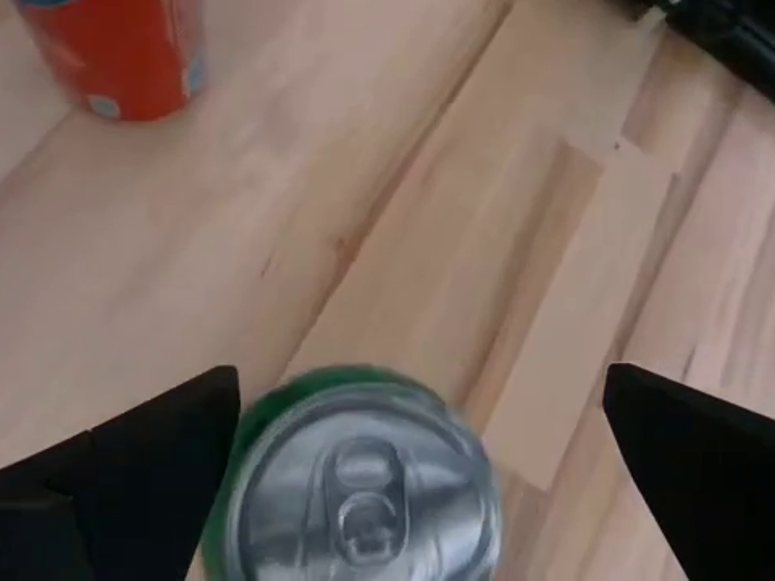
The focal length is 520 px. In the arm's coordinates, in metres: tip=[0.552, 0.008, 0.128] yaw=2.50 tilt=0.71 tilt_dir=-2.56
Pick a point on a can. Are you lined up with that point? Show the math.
Can: at (118, 45)
Going straight down, the gripper lands at: (426, 384)
Error right in the image: about -0.088 m
Error up in the image: about 0.121 m
Image right, in the arm's axes = (cos(yaw), sin(yaw)) = (cos(2.50), sin(2.50)) = (-0.801, 0.598)
Image up, in the arm's axes = (-sin(yaw), cos(yaw)) = (-0.598, -0.801)
Move = error right * image right + error up * image up = -0.088 * (-0.801, 0.598) + 0.121 * (-0.598, -0.801) = (-0.002, -0.150) m
Target = tip + move = (0.552, 0.008) + (-0.002, -0.150) = (0.550, -0.142) m
Distance to move = sqrt((-0.002)^2 + (-0.150)^2) = 0.150 m
Lined up (within 0.02 m)? 0.150 >= 0.02, so no
